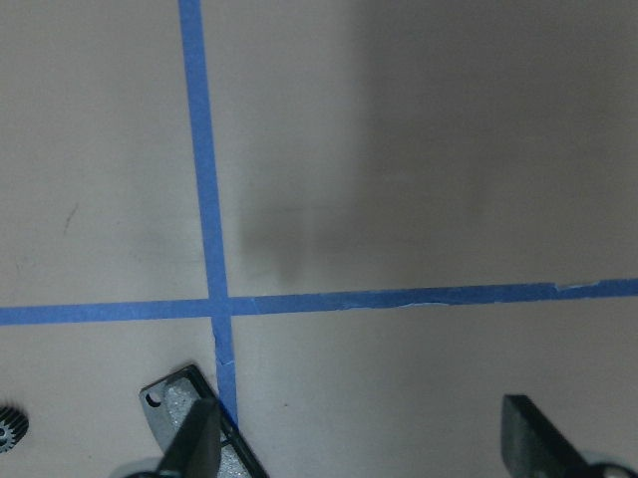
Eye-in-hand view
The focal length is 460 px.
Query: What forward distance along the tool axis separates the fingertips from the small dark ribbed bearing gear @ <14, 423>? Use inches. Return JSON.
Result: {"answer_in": 3.1}
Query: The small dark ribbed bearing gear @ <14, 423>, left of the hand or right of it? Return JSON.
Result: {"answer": "left"}
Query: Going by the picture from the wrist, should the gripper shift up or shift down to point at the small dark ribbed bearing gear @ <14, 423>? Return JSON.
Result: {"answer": "down"}
